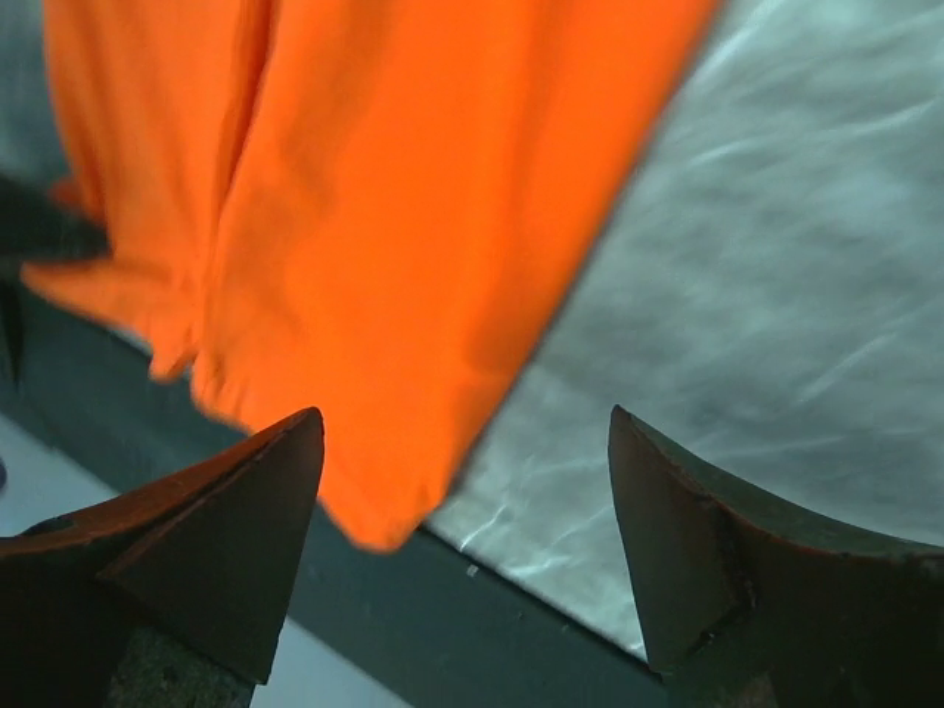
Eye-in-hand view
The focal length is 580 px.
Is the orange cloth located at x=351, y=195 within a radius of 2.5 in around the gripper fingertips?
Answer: Nope
